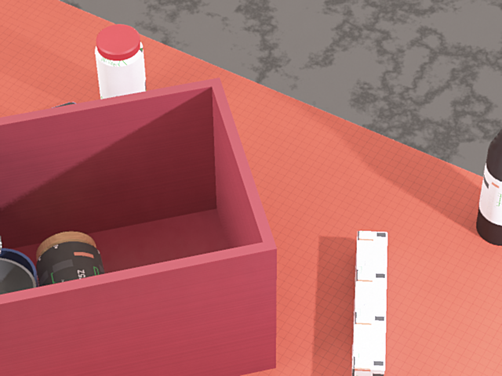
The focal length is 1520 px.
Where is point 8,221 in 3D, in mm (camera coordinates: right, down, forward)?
(-291, 40, 1819)

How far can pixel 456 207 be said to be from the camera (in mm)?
1900

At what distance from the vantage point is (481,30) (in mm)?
3478

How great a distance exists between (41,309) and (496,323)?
0.553 meters

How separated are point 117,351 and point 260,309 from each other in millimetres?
161

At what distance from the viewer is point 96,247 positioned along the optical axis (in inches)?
71.13

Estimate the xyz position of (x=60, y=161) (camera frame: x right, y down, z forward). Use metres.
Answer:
(-0.222, -0.031, 1.764)

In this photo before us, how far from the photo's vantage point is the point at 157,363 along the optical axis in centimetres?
167.9

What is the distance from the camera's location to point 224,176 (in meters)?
1.772

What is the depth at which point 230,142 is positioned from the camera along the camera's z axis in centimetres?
167.7

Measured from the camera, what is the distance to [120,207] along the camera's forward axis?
185.0 cm

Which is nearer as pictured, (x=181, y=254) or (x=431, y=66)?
(x=181, y=254)

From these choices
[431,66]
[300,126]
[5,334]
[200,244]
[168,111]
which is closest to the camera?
[5,334]

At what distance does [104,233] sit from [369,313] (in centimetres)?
35.4

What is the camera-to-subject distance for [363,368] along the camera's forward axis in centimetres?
169.3

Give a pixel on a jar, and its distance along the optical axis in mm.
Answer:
(119, 61), 1912 mm

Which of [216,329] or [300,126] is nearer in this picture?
[216,329]

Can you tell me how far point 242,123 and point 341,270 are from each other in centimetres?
27.4
